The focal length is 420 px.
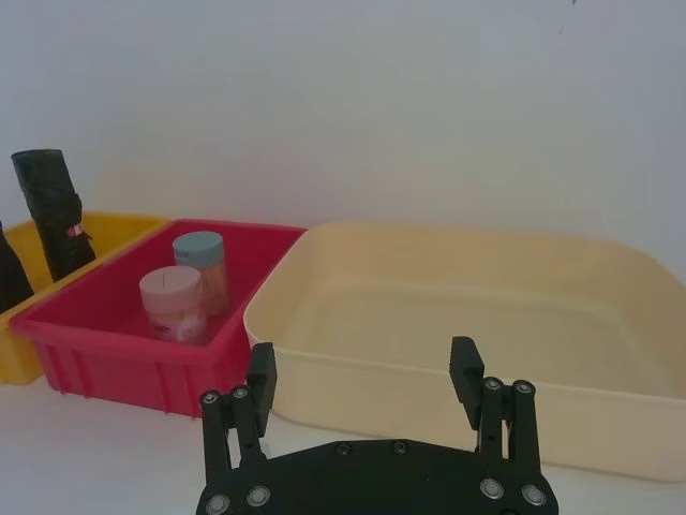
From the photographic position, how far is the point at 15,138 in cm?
58.6

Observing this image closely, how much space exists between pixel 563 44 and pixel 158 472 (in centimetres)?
49.5

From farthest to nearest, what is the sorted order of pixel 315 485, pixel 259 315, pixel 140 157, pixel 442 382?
pixel 140 157 → pixel 259 315 → pixel 442 382 → pixel 315 485

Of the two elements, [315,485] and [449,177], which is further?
[449,177]

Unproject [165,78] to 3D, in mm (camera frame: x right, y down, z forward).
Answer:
(-214, -213, 499)

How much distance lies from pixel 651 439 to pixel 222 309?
361 mm

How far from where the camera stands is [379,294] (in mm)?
475

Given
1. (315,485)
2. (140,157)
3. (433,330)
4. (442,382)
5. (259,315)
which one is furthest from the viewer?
(140,157)

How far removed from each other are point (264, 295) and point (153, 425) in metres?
0.127

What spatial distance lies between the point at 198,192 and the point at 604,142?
0.476 meters

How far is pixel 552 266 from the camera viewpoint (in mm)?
452

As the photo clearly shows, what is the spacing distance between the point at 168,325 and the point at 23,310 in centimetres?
11.2

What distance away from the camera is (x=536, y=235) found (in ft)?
1.465

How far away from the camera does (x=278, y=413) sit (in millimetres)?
316

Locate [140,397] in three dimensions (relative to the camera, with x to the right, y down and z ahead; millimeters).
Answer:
(-158, 108, 324)

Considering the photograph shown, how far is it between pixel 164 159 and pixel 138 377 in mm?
330

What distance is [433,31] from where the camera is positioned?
0.416 meters

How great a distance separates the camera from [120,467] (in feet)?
0.941

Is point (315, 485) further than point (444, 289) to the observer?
No

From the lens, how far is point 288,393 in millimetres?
295

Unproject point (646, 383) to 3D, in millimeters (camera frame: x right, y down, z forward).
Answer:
(257, 107, 355)

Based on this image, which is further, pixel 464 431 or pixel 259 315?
pixel 259 315

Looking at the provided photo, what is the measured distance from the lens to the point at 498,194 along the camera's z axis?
476 millimetres
